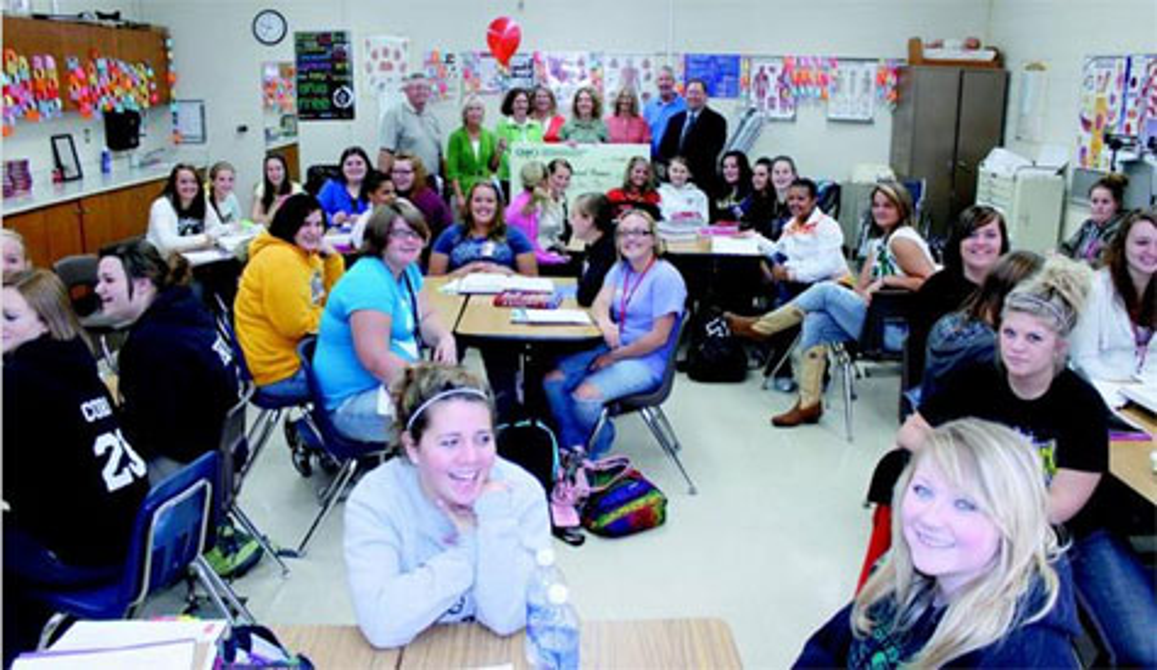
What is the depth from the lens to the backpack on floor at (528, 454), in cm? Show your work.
Edge pixels: (497, 425), (557, 472)
True size across the view ≈ 29.6 cm
Size in pixels = √((557 - 497)² + (472 - 425)²) = 76 px
Focal length ≈ 1000 px
Distance from the camera = focal length · true size / size in pixels = 1000 · 29.6 / 76 = 389.5 cm
